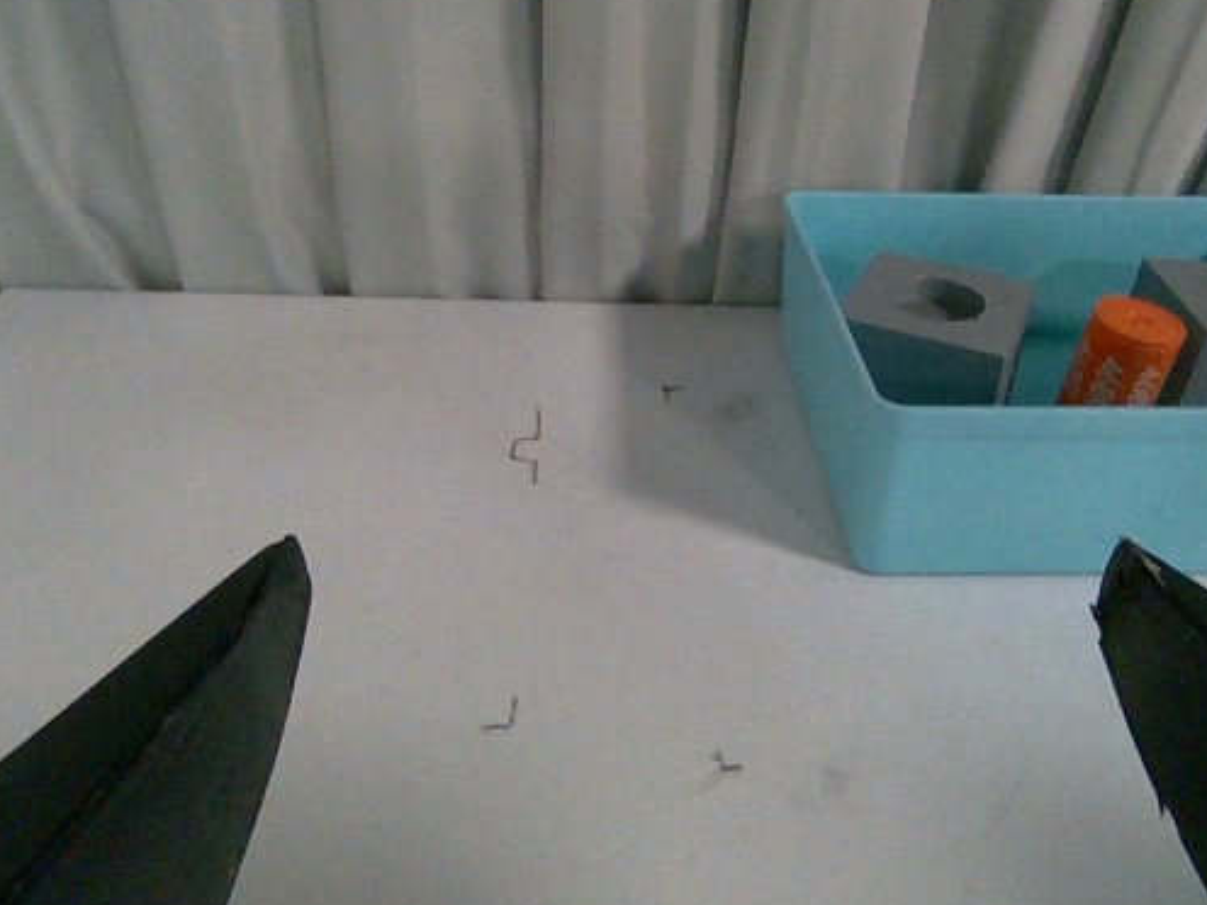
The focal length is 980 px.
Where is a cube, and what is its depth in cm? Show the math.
Location: (940, 327)
Endpoints: (845, 318), (1017, 350)
Apparent size = √((1017 - 845)² + (350 - 318)²) = 175 px
Real size ≈ 8.5 cm
Distance from the camera = focal length × real size / apparent size = 980 × 8.5 / 175 = 47.6 cm
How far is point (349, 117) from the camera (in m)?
0.59
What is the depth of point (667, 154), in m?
0.62
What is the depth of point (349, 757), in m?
0.37
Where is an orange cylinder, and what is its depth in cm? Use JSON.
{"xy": [1135, 339], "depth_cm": 46.9}
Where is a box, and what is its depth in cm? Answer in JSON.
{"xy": [955, 509], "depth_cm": 43.1}
